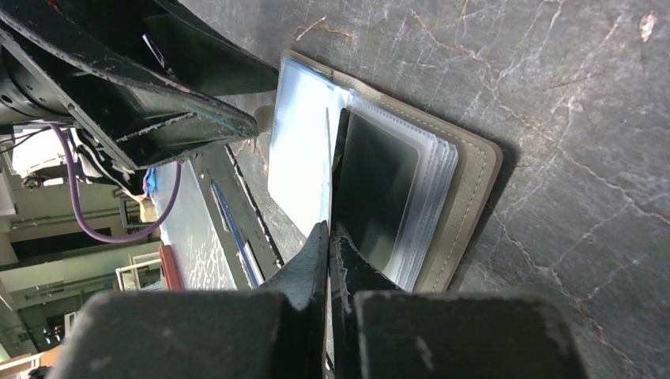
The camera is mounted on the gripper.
Judging from the image, how far is pixel (366, 340) from pixel (619, 106) in mm? Just the number.
95
If you stretched a string from pixel (534, 208) straight to pixel (489, 133), how long would it be in mm? Just the number.
28
Which is nearest the camera out of pixel (619, 106) and pixel (366, 340)?
pixel (366, 340)
Which object lies further away from the lens, pixel (534, 208) or pixel (92, 159)?
pixel (92, 159)
Tell me the distance between pixel (425, 21) and pixel (92, 159). Answer in mm. Just the number.
912
